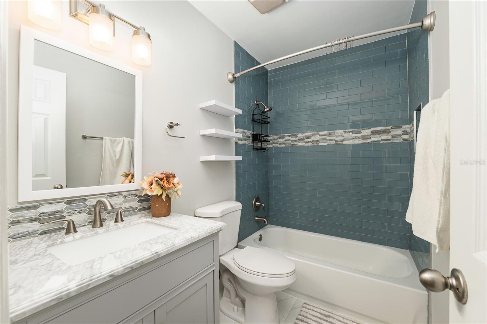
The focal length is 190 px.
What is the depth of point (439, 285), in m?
0.390
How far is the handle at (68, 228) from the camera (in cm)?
82.9
